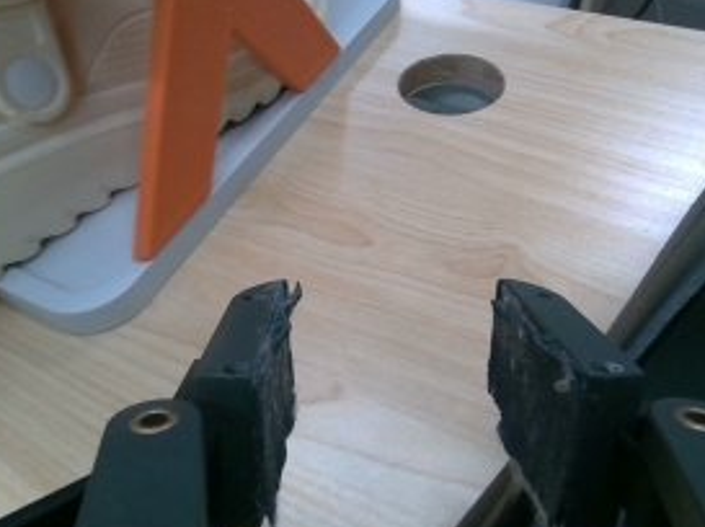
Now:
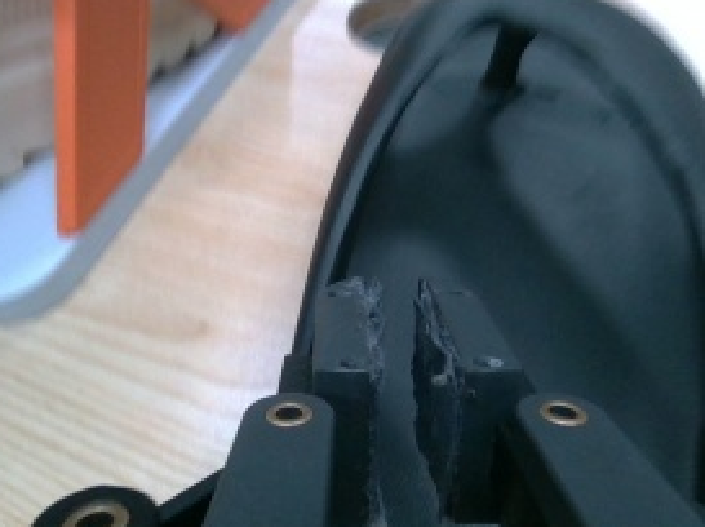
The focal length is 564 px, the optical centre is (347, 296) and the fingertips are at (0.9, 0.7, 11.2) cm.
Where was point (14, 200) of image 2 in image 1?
[98, 230]
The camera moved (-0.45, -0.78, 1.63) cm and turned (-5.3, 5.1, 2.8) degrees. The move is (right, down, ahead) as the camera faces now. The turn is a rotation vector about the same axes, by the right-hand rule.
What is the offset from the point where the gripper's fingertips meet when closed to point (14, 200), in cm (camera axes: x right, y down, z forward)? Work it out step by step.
In image 1: (98, 230)
Lens distortion: small
Corrected for the turn = (98, 230) rotated by (5.3, -5.1, -2.8) degrees = (27, 186)
Parallax in y = 186 - 200 = -14 px
Pixels from centre = 186 - 296 = -110 px
Depth = (focal length * move down - pixels from centre * move ahead) / parallax = (564 * (-0.78) - (-110) * 1.63) / (-14) = (-439.92 - (-179.3)) / (-14) = -260.62 / (-14) = 18.6 cm
Right of the camera = (x - centre x) * depth / focal length = (14 - 347) * 18.6 / 564 = -11.0 cm
Down from the camera = (y - centre y) * depth / focal length = (200 - 296) * 18.6 / 564 = -3.2 cm
Offset = (right, down, depth) - fingertips = (-11.0, -3.2, 18.6) - (0.9, 0.7, 11.2) = (-11.9, -3.9, 7.4) cm
Would the fingertips close on that exact spot? no
